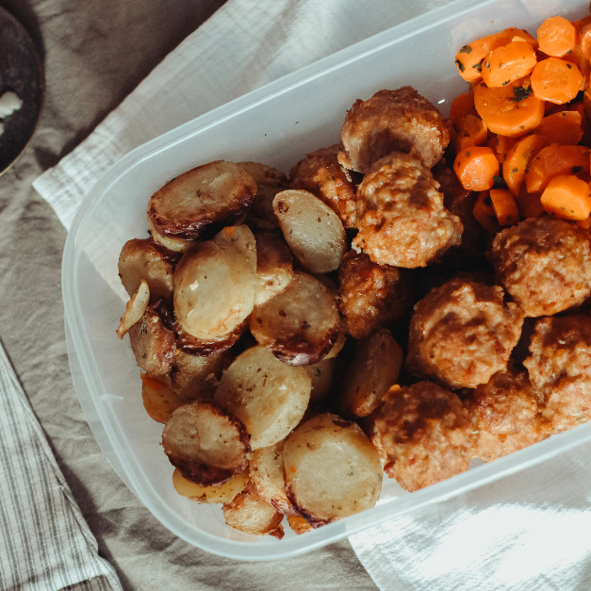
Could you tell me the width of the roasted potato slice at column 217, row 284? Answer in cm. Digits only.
3.0
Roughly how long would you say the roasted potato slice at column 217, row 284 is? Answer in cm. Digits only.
4.3
